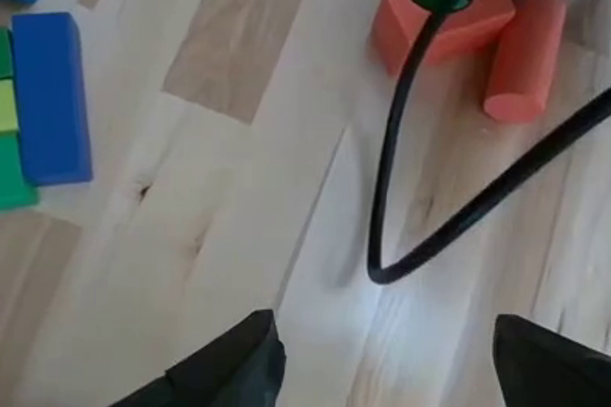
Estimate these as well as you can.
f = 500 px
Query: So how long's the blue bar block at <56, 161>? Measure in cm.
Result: around 7.6 cm
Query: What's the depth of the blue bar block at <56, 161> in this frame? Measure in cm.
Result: Maybe 21.3 cm.
